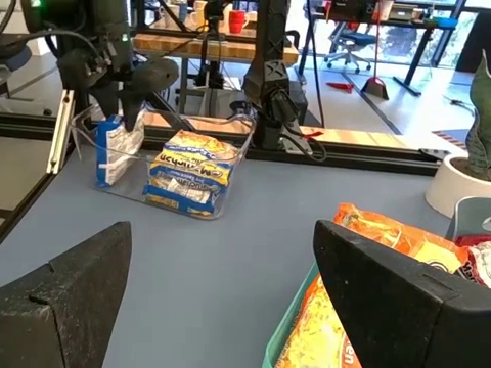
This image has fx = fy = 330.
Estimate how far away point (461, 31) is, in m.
3.974
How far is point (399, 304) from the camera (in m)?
0.069
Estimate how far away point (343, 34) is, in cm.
413.9
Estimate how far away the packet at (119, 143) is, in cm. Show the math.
True span ≈ 9.6 cm
Opposite edges: (119, 116), (119, 177)
Span in pixels = 177 − 116 = 61 px
Depth = focal length × true span ÷ span in pixels = 330 × 9.6 ÷ 61 = 51.9 cm
